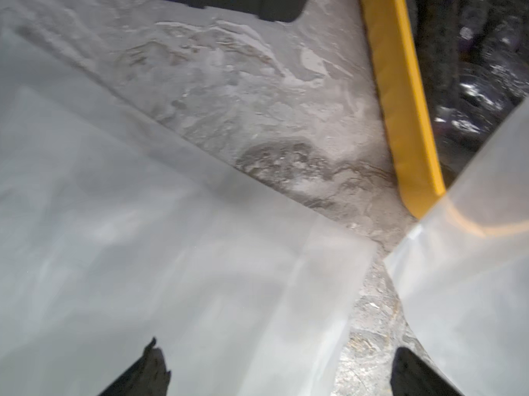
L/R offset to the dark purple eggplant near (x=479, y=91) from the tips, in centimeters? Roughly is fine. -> Right by 20cm.
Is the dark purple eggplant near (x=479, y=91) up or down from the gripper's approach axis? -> Up.
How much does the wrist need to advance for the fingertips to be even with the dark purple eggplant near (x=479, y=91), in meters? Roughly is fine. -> 0.23m.
